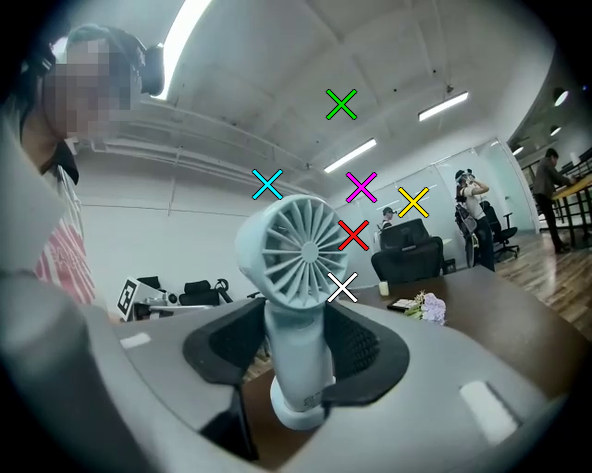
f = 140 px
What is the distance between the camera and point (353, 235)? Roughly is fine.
roughly 3.7 m

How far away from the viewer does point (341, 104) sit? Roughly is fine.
roughly 2.2 m

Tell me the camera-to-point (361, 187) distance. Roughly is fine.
roughly 3.6 m

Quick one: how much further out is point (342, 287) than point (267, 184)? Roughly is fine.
roughly 1.0 m

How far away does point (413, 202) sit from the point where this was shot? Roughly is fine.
roughly 2.7 m

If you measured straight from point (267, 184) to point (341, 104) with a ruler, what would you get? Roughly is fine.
roughly 2.3 m

